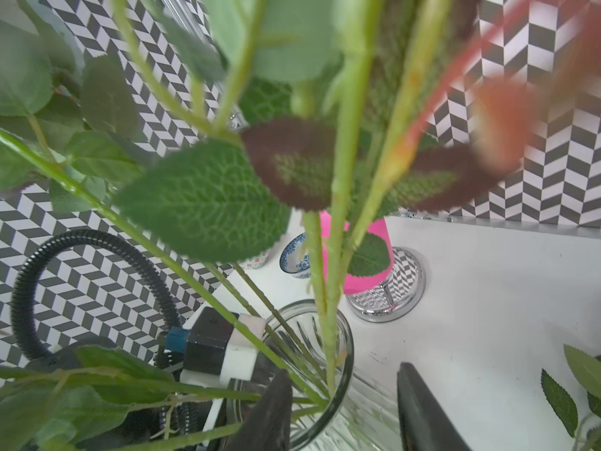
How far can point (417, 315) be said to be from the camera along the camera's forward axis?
1.211 feet

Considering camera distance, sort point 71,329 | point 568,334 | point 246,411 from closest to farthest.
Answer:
point 246,411, point 568,334, point 71,329

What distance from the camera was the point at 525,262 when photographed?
35.3 centimetres

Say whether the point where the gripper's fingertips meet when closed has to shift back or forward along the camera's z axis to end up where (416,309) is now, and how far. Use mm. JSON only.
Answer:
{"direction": "forward", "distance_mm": 282}

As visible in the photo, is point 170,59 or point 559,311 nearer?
point 559,311

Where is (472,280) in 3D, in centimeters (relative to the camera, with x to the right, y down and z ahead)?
(26.5, 7.9, 37.0)

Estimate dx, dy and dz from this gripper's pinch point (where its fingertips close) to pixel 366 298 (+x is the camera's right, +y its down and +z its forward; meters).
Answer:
(0.101, 0.061, 0.319)

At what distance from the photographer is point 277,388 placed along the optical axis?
0.259ft

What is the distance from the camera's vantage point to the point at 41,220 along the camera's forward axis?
541 millimetres

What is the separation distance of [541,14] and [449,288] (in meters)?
0.322

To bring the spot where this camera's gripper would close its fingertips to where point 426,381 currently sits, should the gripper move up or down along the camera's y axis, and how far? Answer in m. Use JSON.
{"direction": "down", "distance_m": 0.131}

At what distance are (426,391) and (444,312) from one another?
0.338m

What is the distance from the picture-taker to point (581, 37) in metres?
0.237

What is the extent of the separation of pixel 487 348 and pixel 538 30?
0.342m

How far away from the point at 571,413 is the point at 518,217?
26.0 centimetres

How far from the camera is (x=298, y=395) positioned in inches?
9.06

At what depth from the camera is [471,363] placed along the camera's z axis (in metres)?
0.297

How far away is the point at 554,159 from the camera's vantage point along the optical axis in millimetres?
309

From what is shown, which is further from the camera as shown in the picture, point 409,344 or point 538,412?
point 409,344

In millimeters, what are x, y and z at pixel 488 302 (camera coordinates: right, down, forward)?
(266, 101, 338)

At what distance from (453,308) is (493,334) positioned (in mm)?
54

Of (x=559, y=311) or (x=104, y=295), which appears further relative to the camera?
(x=104, y=295)

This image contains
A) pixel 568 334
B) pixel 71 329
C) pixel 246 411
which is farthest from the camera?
pixel 71 329

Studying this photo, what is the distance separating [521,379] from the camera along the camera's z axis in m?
0.267

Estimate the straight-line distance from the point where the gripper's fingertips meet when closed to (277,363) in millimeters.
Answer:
108

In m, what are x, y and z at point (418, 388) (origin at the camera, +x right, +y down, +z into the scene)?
(0.036, 0.046, 0.074)

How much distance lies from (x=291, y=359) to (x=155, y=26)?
743mm
